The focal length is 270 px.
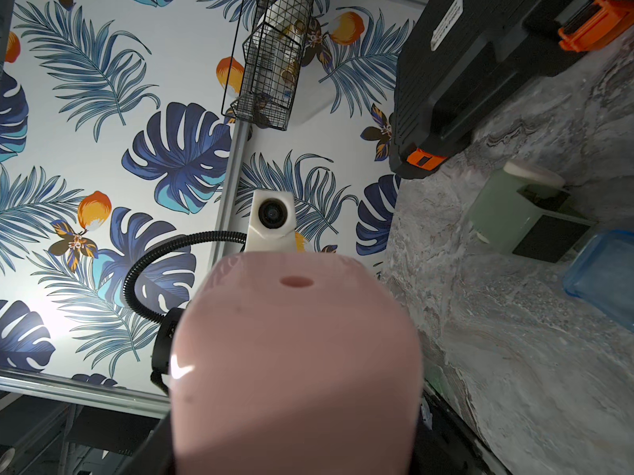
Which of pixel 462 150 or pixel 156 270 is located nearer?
pixel 462 150

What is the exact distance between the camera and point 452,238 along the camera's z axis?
42.2 centimetres

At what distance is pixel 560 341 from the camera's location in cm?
25.8

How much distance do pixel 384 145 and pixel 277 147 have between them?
0.28m

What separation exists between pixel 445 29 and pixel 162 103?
0.60 metres

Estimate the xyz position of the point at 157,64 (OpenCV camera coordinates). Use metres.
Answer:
(-0.382, -0.385, 0.594)

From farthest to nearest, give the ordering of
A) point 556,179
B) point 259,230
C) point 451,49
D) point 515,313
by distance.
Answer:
point 451,49 > point 515,313 > point 556,179 > point 259,230

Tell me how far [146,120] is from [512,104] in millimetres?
713

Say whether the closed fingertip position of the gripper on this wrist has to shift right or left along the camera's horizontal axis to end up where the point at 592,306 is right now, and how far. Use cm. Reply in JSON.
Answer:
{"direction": "right", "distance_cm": 23.1}

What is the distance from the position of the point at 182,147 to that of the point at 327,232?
413 mm

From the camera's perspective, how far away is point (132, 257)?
634mm

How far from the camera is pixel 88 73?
0.57 meters

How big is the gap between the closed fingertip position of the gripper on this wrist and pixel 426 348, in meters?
0.39

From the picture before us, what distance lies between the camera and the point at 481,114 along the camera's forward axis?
370 mm

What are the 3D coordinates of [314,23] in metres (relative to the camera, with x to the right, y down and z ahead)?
(-0.009, -0.493, 0.651)

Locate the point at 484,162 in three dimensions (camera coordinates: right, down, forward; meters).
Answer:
(0.230, -0.098, 0.391)

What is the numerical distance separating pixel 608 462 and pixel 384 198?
0.57 meters

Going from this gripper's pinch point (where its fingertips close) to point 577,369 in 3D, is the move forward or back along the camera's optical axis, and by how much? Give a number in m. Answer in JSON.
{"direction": "forward", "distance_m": 0.146}

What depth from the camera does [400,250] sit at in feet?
1.88

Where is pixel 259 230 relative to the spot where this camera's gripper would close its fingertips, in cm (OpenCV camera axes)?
(-3.8, -5.4, 11.0)

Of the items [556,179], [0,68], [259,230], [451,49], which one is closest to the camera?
[259,230]

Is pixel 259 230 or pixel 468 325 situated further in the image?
pixel 468 325

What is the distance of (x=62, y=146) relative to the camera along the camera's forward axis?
1.918 ft

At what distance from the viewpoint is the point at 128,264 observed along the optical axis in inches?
25.00

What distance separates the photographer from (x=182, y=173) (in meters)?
0.63

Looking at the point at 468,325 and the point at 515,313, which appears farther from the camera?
the point at 468,325

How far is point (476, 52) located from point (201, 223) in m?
0.60
